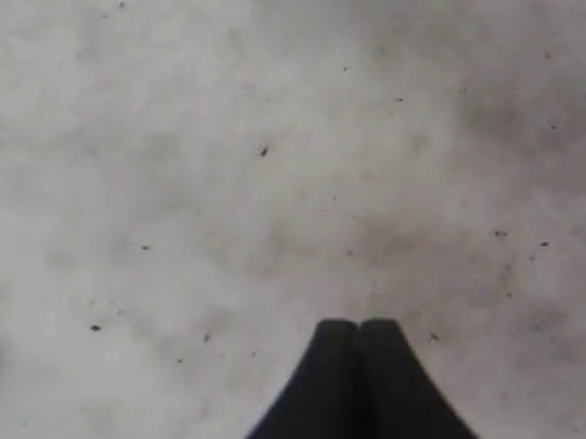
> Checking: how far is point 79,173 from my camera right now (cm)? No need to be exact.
17 cm
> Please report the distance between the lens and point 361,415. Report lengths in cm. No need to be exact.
10 cm
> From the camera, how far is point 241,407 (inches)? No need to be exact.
8 in
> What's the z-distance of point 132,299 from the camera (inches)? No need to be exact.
7 in
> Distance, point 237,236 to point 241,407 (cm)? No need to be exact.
6 cm
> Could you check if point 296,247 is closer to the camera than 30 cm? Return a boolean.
true
